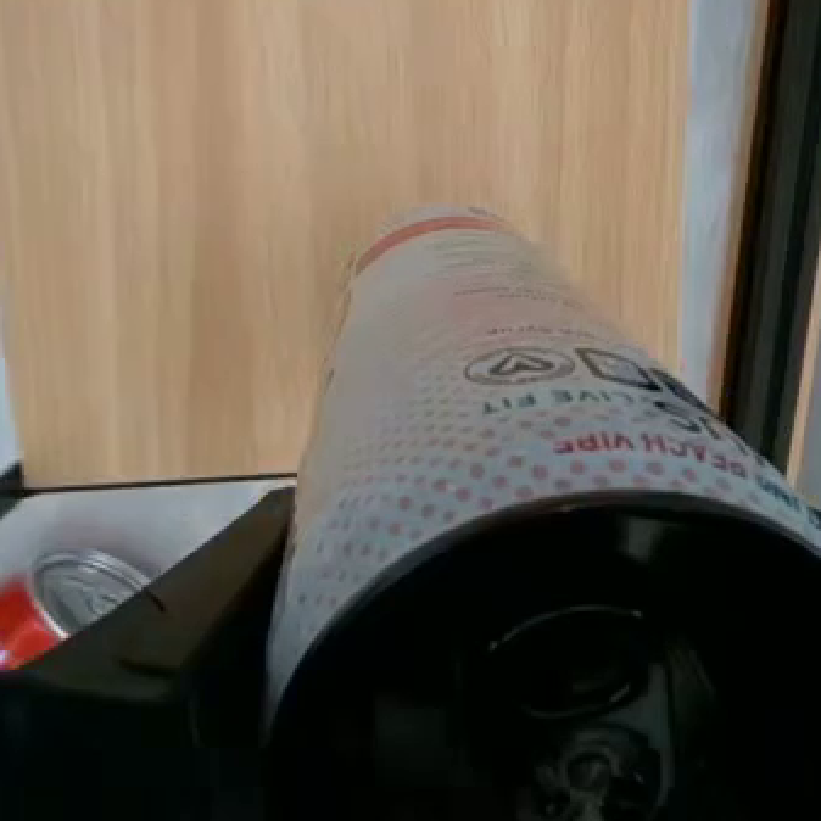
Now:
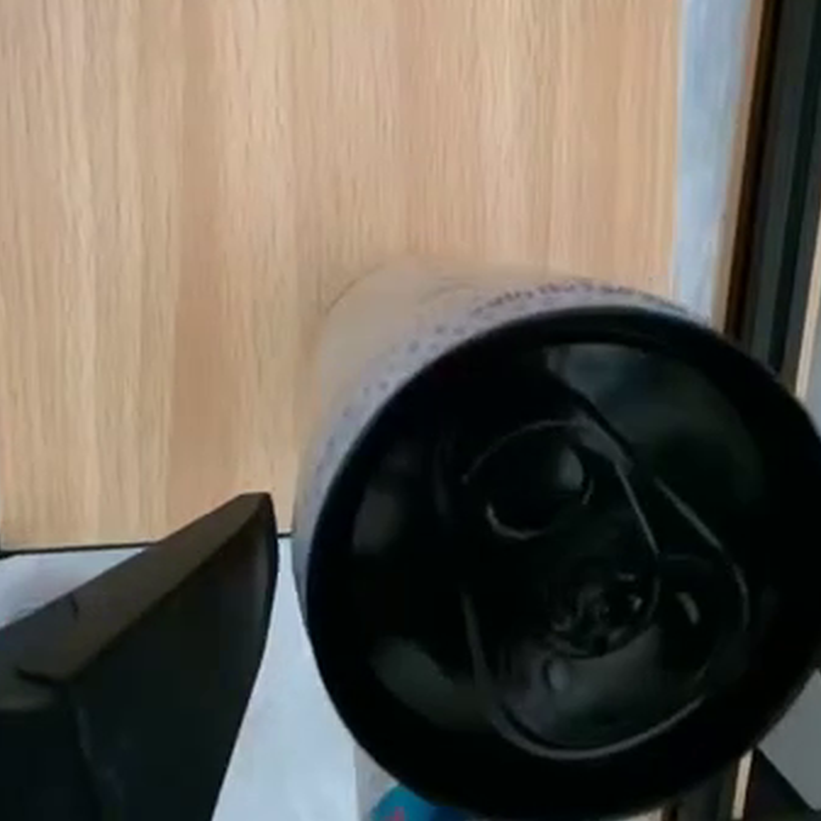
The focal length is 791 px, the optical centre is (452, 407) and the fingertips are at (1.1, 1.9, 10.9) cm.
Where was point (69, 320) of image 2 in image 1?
[88, 265]
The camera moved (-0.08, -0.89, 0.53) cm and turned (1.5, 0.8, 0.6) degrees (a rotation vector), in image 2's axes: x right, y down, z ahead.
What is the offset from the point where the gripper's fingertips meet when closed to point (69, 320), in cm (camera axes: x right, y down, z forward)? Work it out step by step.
Same point in image 1: (88, 265)
Lens distortion: small
Corrected for the turn = (88, 265) rotated by (-1.5, -0.8, -0.6) degrees = (75, 289)
Parallax in y = 289 − 320 = -31 px
Pixels from centre = 289 − 407 = -118 px
Depth = (focal length × move down − pixels from centre × move ahead) / parallax = (791 × (-0.89) − (-118) × 0.53) / (-31) = (-703.99 − (-62.54)) / (-31) = -641.45 / (-31) = 20.7 cm
Right of the camera = (x − centre x) × depth / focal length = (69 − 452) × 20.7 / 791 = -10.0 cm
Down from the camera = (y − centre y) × depth / focal length = (320 − 407) × 20.7 / 791 = -2.3 cm
Offset = (right, down, depth) − fingertips = (-10.0, -2.3, 20.7) − (1.1, 1.9, 10.9) = (-11.1, -4.2, 9.8) cm
Between the fingers? no
